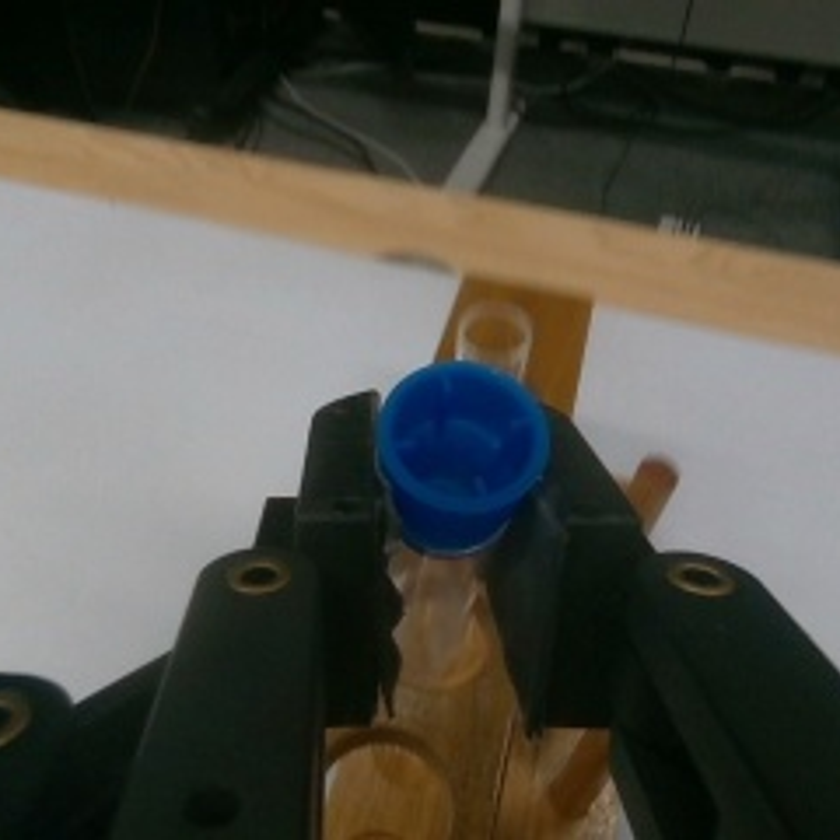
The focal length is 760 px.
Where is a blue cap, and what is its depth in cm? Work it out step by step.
Location: (460, 428)
Edge pixels: (463, 362), (463, 551)
Size in pixels = 551 − 362 = 189 px
Real size ≈ 2.1 cm
Distance = focal length × real size / size in pixels = 760 × 2.1 / 189 = 8.4 cm
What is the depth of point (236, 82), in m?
1.639
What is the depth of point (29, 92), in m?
1.466
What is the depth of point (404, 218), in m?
0.407
